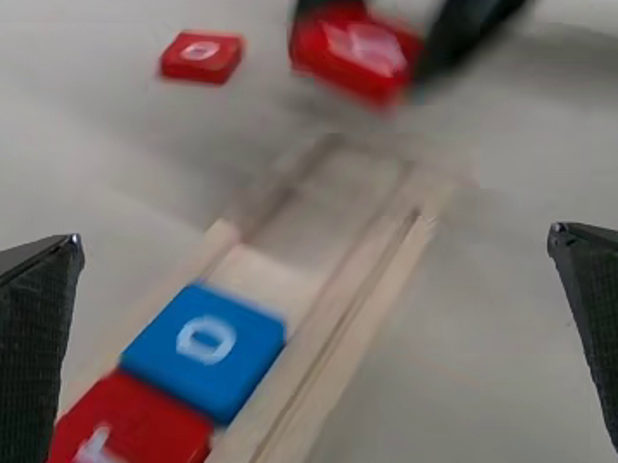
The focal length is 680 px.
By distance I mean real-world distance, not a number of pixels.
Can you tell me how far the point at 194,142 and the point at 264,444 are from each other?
0.13 m

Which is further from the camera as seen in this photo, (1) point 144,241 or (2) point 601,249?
(1) point 144,241

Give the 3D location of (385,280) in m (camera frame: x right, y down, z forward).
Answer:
(0.022, 0.014, 0.200)

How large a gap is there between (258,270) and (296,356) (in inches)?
1.39

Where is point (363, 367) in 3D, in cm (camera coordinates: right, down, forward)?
(1.4, 3.5, 17.7)

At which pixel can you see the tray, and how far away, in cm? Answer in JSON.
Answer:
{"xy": [302, 320], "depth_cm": 18.5}

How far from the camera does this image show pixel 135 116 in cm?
26.8

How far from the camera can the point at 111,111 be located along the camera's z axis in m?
0.27

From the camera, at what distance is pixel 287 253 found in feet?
0.68

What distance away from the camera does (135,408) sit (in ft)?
0.51

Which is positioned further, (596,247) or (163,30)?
(163,30)

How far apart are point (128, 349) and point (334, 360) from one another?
5.2cm

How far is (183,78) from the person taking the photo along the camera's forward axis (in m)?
0.29

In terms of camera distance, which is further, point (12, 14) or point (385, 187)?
point (12, 14)

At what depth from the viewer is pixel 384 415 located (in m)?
0.17

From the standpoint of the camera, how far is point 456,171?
0.25 meters

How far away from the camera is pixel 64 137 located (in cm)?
25.4

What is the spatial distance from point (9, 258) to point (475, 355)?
13.0 cm
